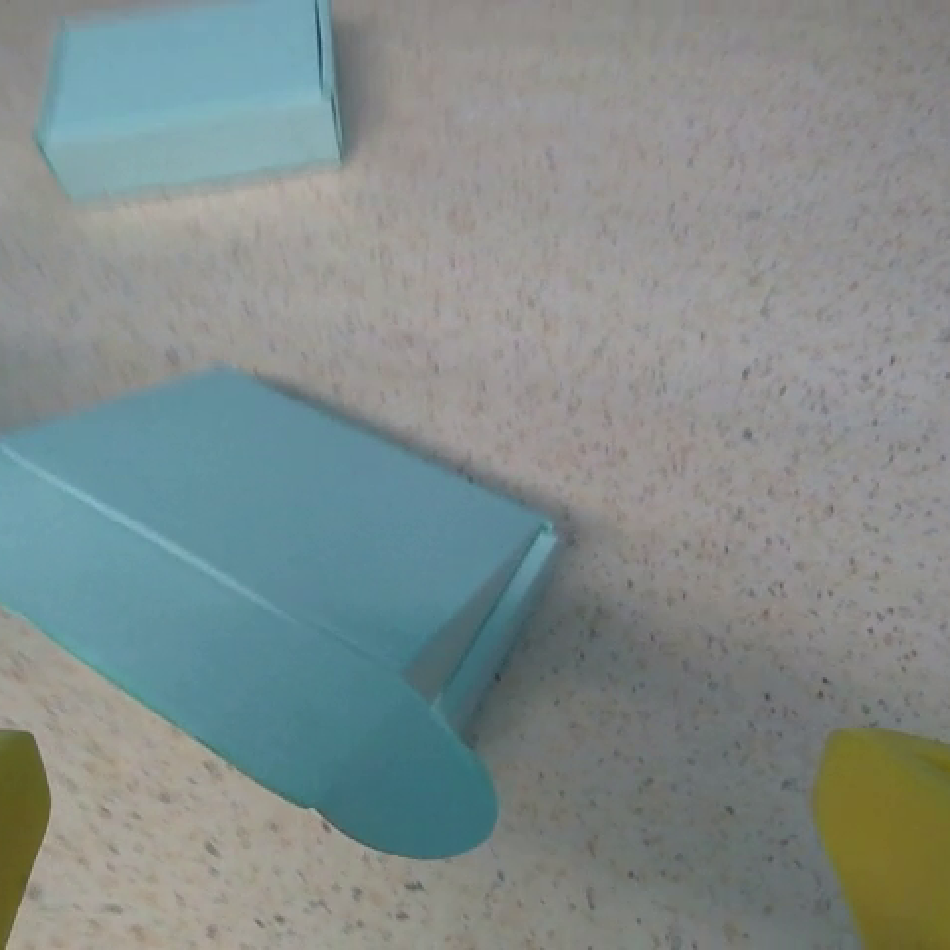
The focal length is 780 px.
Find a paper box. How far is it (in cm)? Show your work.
Pixel: (179, 97)
Edges: (41, 112), (335, 82)
Span in pixels = √((335 − 41)² + (112 − 82)²) = 296 px
Real span ≈ 15.3 cm
Distance = focal length × real span ÷ span in pixels = 780 × 15.3 ÷ 296 = 40.3 cm
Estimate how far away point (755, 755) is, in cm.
25.2
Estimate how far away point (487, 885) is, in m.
0.240
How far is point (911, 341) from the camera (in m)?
0.328
